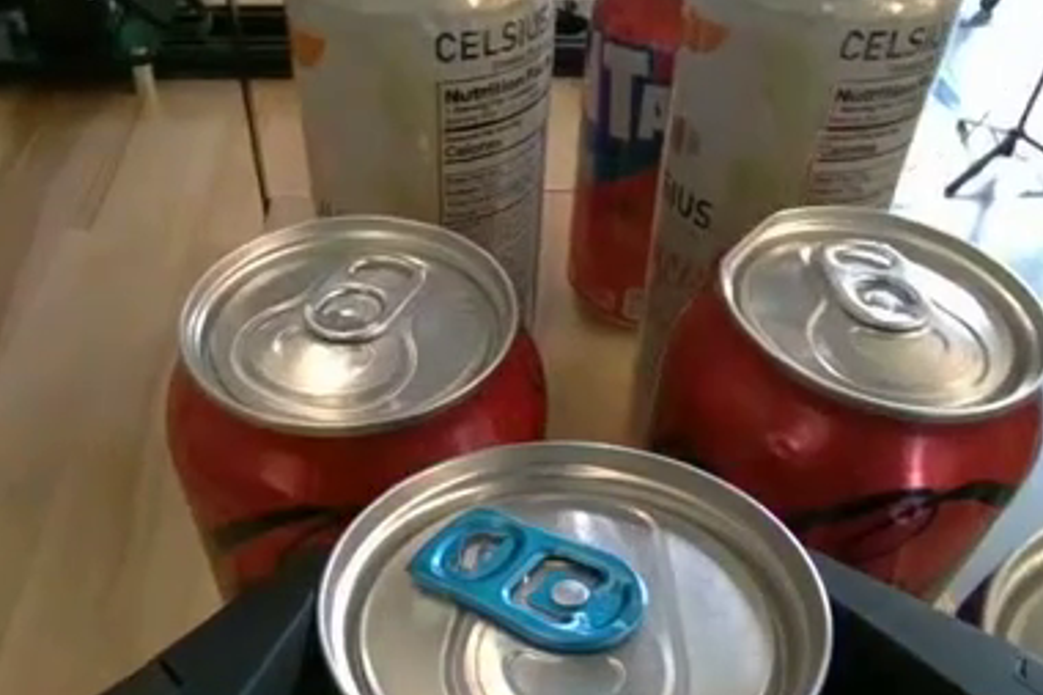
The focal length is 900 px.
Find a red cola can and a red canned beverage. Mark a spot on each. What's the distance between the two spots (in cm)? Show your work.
Red cola can: at (857, 355), depth: about 13.9 cm
Red canned beverage: at (632, 45), depth: about 26.0 cm
Difference across the image: about 10.2 cm
Depth difference = 26.0 - 13.9 = 12.1 cm
Straight-line distance = sqrt(difference across the image^2 + depth difference^2) = sqrt(10.2^2 + 12.1^2) = 15.8 cm
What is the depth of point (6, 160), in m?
0.502
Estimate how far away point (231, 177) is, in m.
0.497
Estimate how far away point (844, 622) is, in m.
0.085
